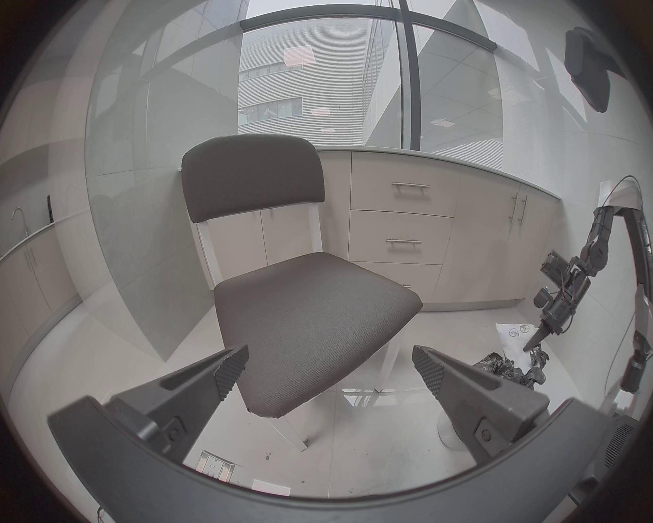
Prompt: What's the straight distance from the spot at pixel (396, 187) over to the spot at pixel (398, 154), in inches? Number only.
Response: 5.0

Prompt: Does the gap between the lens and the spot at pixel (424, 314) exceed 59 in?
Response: nope

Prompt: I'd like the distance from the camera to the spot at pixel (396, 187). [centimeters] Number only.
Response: 61.7

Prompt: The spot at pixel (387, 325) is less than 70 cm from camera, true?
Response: yep

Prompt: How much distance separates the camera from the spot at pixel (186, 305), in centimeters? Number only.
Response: 73.7

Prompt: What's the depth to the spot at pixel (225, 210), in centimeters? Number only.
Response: 38.0

